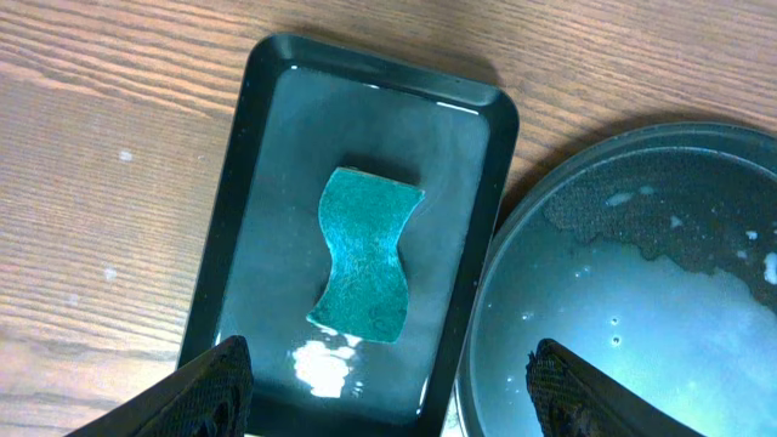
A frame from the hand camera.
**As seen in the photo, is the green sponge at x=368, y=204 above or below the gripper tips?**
Above.

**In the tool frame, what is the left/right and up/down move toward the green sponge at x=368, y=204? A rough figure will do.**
Left: 0.02 metres and down: 0.04 metres.

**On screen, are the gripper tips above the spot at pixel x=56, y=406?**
Yes.

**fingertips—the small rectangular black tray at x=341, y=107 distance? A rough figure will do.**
Roughly 0.24 metres.

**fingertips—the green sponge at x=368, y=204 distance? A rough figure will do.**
Roughly 0.18 metres.

